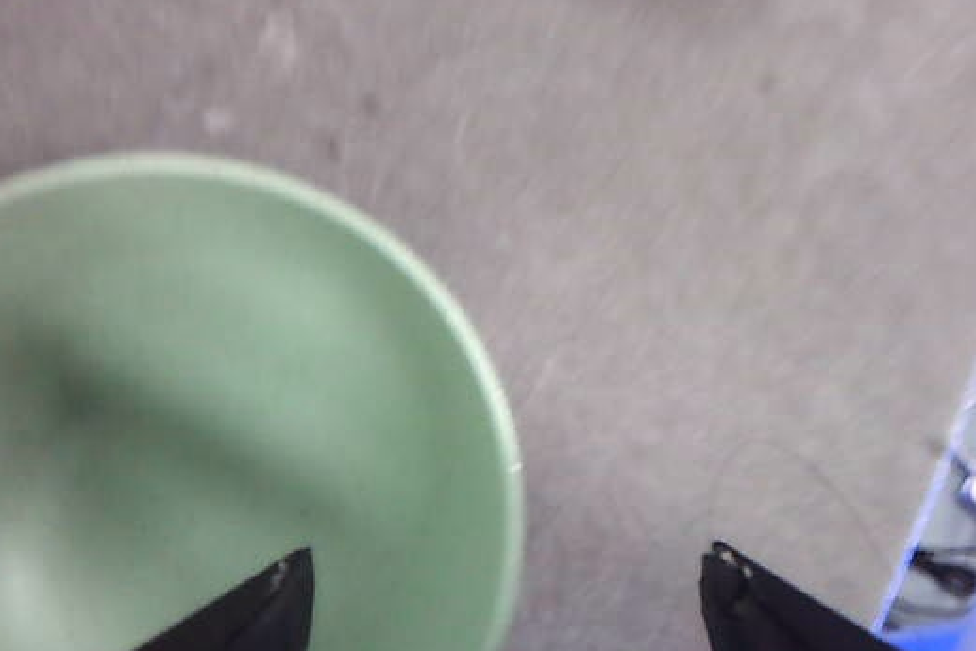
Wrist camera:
To get my fingers lined up with the green bowl at [100, 438], which way and how far do I move sideways?
Answer: 11.6 centimeters to the left
Give the depth of the green bowl at [100, 438] relative to the camera.
Answer: about 24.4 centimeters
